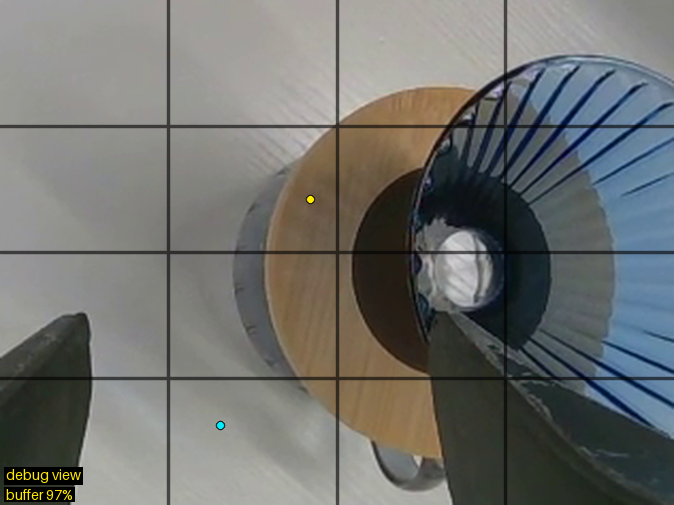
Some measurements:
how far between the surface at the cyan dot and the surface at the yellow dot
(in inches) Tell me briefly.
Estimated: 5.2 inches.
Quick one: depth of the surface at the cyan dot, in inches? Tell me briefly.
Close to 13.8 inches.
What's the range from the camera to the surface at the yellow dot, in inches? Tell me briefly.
10.4 inches from the camera.
